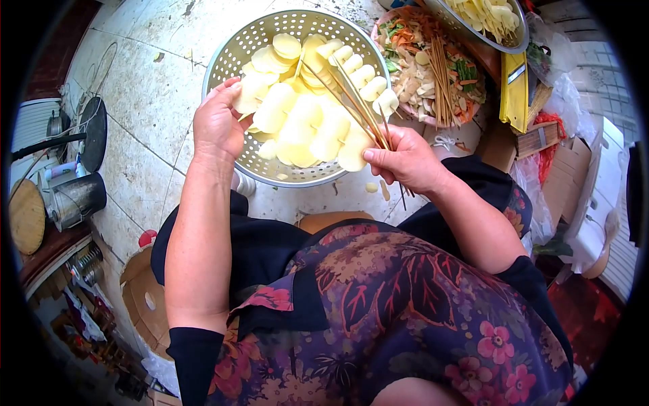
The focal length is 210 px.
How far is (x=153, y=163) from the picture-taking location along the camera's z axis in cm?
63.9

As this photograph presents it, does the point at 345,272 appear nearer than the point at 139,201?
Yes

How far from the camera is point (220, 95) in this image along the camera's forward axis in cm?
21.4

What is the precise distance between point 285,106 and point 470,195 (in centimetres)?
27.6

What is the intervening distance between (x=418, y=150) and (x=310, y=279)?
19.8 centimetres

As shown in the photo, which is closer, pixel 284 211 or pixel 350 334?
pixel 350 334

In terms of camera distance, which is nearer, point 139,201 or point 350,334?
point 350,334

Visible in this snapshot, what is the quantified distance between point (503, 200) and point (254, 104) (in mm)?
416

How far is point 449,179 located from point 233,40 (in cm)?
40.7

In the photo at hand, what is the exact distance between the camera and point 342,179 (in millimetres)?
701

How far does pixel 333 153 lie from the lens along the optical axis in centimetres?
27.6

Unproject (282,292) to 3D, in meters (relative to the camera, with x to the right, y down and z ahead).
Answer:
(-0.048, 0.105, 0.204)

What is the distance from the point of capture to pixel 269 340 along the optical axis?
0.537 feet

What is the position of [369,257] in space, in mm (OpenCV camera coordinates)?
(47, 68, 218)

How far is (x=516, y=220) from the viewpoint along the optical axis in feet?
0.777

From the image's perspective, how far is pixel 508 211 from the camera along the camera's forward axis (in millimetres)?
245

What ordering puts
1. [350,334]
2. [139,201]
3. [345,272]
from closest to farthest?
[350,334] < [345,272] < [139,201]

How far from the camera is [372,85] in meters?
0.346

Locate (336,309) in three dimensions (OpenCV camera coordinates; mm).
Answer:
(9, 111, 179)

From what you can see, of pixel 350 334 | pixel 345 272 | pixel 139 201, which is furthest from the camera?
pixel 139 201

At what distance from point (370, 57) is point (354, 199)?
481 mm

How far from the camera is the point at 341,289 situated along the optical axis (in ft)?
0.633

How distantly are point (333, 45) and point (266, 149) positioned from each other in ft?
0.815
